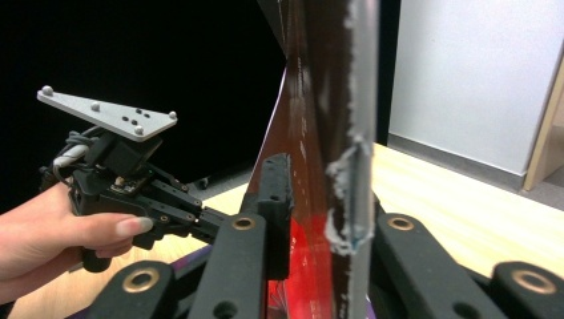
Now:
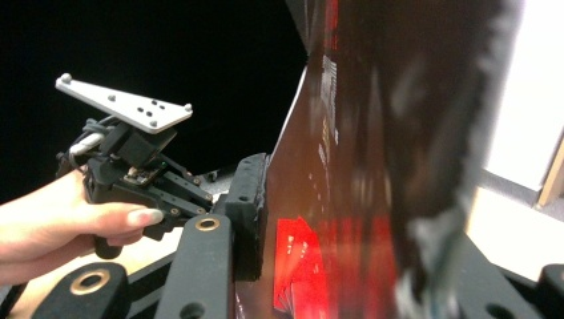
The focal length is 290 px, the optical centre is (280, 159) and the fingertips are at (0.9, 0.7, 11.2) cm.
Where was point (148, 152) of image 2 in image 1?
[134, 160]
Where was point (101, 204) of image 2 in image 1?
[89, 215]
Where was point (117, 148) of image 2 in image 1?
[103, 158]
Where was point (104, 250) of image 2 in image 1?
[92, 263]
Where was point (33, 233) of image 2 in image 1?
[18, 249]
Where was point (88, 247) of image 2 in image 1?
[76, 261]
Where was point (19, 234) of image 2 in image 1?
[3, 251]
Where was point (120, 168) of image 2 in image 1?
[106, 178]
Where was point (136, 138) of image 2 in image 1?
[122, 148]
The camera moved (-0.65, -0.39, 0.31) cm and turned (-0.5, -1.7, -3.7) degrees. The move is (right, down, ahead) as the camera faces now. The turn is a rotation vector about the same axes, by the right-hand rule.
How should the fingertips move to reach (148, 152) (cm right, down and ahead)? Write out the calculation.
Match in image 1: (134, 160)
Lens distortion: small
With the camera's turn undone = (134, 160) rotated by (0.5, 1.7, 3.7) degrees = (145, 148)
Shift in y = 148 − 152 = -4 px, too small to triangulate
Depth by eye ≈ 23.3 cm
Right of the camera = (x − centre x) × depth / focal length = (148 − 280) × 23.3 / 290 = -10.6 cm
Down from the camera = (y − centre y) × depth / focal length = (152 − 159) × 23.3 / 290 = -0.6 cm
Offset = (right, down, depth) − fingertips = (-10.6, -0.6, 23.3) − (0.9, 0.7, 11.2) = (-11.5, -1.3, 12.1) cm
If I closed now, would that point be between the fingertips? no
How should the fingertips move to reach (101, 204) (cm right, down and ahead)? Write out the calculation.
Match in image 1: (89, 215)
Lens distortion: small
With the camera's turn undone = (89, 215) rotated by (0.5, 1.7, 3.7) degrees = (98, 199)
Shift in y = 199 − 204 = -5 px, too small to triangulate
Depth by eye ≈ 22.1 cm
Right of the camera ≈ -13.8 cm
Down from the camera ≈ 3.5 cm
Offset = (right, down, depth) − fingertips = (-13.8, 3.5, 22.1) − (0.9, 0.7, 11.2) = (-14.7, 2.8, 10.9) cm
If I closed now, would that point be between the fingertips? no
